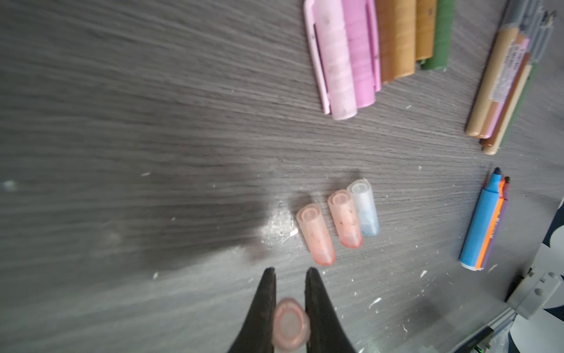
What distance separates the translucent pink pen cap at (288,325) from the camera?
6.3 centimeters
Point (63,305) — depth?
8.0 centimeters
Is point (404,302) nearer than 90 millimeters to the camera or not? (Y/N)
N
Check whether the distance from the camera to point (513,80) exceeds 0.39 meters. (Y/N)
N
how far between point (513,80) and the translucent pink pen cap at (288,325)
26.2 centimeters
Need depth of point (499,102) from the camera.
17.7 centimeters
